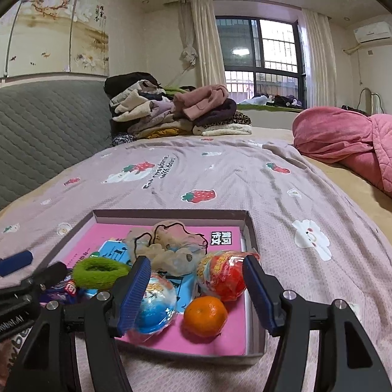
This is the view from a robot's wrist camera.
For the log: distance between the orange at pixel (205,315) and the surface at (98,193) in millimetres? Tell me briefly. About 444 millimetres.
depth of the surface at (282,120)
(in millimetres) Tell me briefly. Somewhere near 2437 millimetres.
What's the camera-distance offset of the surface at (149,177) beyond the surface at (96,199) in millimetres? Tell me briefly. My estimate is 94 millimetres.
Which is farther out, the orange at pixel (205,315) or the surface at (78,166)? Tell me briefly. It would be the surface at (78,166).
